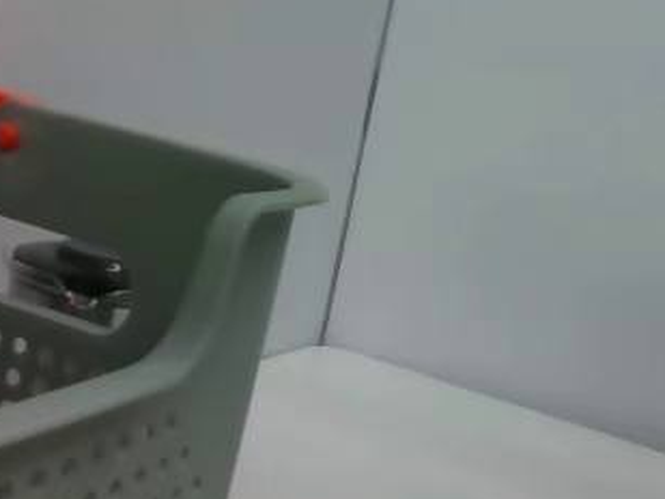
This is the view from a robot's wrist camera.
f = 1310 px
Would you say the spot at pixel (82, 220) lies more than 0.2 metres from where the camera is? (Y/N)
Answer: Y.
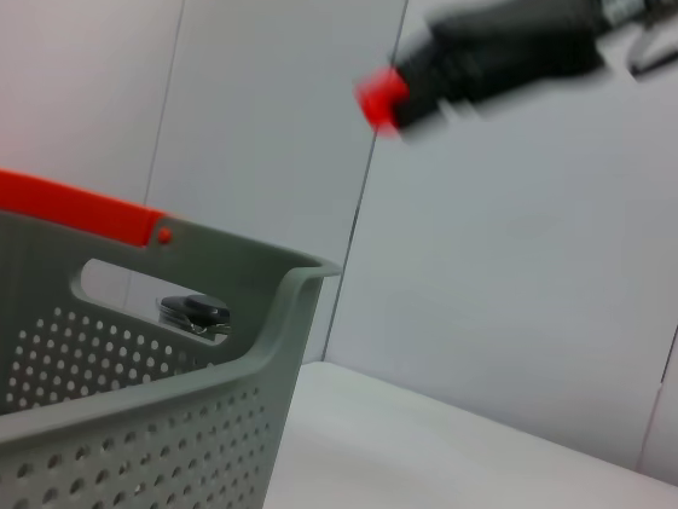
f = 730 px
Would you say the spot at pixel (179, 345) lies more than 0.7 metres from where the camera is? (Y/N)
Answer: N.
